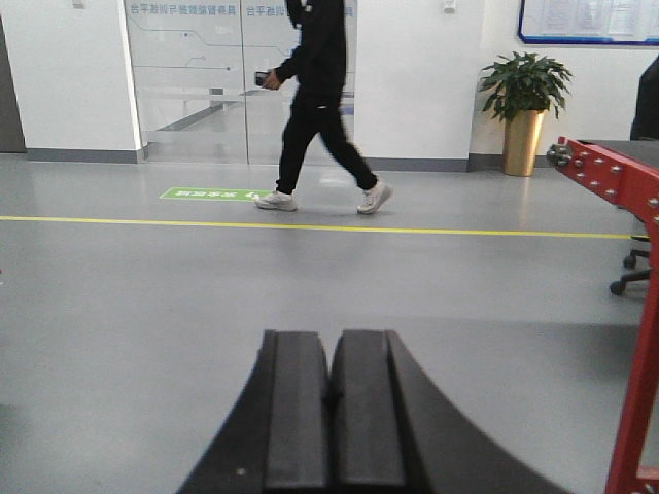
point (x=563, y=99) distance from lens ... 3.96 m
camera-to-point (x=92, y=439) distance ... 1.35 m
point (x=180, y=362) depth from viewpoint ... 1.67 m
